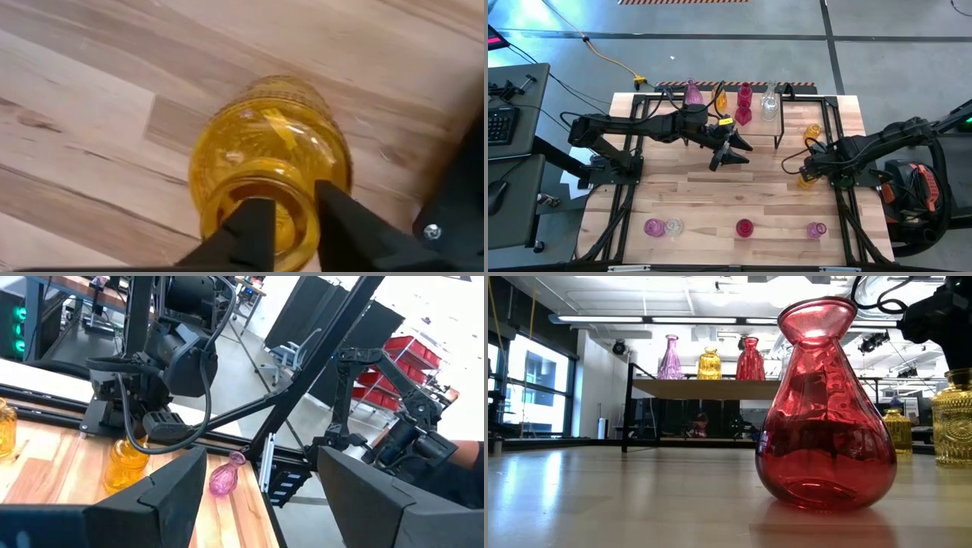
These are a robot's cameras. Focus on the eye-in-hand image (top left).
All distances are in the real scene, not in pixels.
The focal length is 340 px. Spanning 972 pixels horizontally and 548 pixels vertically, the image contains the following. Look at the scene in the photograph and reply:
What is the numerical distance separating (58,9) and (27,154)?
10.0 centimetres

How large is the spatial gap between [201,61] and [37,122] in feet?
0.393

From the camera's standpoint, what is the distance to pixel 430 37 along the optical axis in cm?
18.7

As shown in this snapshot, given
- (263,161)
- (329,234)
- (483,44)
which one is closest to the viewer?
(329,234)

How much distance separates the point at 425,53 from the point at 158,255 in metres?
0.222

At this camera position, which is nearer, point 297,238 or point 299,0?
point 297,238

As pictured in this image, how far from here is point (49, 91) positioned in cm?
22.5

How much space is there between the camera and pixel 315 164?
0.373 feet

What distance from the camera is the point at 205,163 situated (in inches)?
4.84

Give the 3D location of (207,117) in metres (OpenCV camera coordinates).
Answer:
(-0.021, -0.011, 0.217)

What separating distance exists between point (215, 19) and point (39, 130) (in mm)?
140

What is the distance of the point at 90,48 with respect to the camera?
214 millimetres

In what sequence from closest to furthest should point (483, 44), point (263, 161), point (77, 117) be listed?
point (263, 161), point (483, 44), point (77, 117)

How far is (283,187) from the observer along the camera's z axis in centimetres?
9.4

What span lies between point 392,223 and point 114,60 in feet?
0.683

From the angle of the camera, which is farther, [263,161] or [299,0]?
[299,0]

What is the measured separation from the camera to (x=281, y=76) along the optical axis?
198 mm

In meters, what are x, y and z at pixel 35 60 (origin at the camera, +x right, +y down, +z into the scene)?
(-0.130, -0.048, 0.220)

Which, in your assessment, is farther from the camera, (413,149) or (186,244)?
(186,244)

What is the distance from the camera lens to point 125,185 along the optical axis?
0.237m

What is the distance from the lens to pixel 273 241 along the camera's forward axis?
7.9cm

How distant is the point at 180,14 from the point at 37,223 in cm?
18.3

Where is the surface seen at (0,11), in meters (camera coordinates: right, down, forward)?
(-0.147, -0.076, 0.214)
